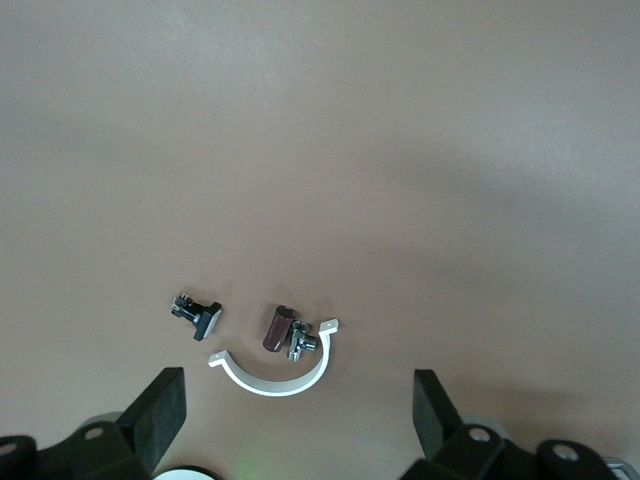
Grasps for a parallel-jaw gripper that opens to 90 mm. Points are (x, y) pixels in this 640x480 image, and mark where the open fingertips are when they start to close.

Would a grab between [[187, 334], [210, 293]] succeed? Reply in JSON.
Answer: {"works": true}

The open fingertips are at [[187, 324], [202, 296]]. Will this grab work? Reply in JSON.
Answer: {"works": true}

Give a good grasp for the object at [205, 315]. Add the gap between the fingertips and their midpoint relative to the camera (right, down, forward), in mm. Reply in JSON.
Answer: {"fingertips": [[190, 333], [199, 299]], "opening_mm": 59, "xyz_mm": [-183, 104, 553]}

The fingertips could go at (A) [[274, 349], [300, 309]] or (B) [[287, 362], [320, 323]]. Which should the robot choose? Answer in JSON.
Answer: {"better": "A", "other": "blocked"}

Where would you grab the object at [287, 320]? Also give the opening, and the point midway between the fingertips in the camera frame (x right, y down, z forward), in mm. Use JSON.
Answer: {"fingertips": [[262, 321], [305, 357]], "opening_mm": 85, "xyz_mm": [-56, 138, 562]}

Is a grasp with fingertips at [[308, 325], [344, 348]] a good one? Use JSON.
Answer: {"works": false, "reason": "off_balance"}

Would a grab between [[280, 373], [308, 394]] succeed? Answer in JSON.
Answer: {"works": true}

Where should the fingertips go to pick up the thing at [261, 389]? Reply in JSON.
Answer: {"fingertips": [[294, 364], [305, 396]]}

